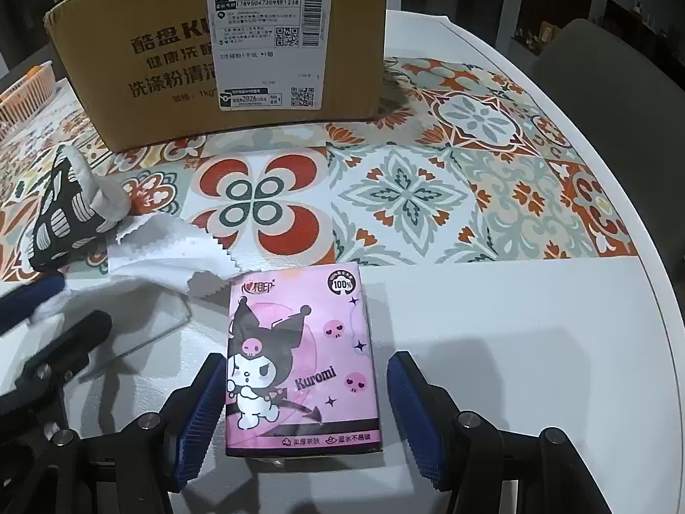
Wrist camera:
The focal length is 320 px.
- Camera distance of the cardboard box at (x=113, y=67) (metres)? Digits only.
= 0.156
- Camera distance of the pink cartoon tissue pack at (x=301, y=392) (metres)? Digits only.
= 0.098
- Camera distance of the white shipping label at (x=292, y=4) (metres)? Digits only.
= 0.136
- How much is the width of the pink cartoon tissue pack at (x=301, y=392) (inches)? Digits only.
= 1.9
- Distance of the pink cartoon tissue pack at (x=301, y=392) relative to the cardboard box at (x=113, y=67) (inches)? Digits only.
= 9.2
